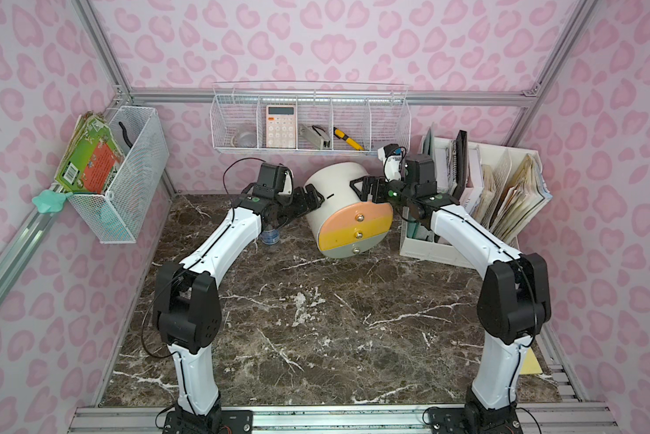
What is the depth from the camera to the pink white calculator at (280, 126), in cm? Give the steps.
Opposite edges: (280, 104), (280, 148)
True size: about 12.6 cm
Apparent size = 148 - 104 = 44 px
Focal length: about 330 px
Distance = focal length * true size / apparent size = 330 * 12.6 / 44 = 94.5 cm
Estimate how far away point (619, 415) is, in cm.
74.3
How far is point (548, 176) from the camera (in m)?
0.959
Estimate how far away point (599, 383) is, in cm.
79.8
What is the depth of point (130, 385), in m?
0.817
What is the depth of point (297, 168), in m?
1.195
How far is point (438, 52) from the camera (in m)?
0.897
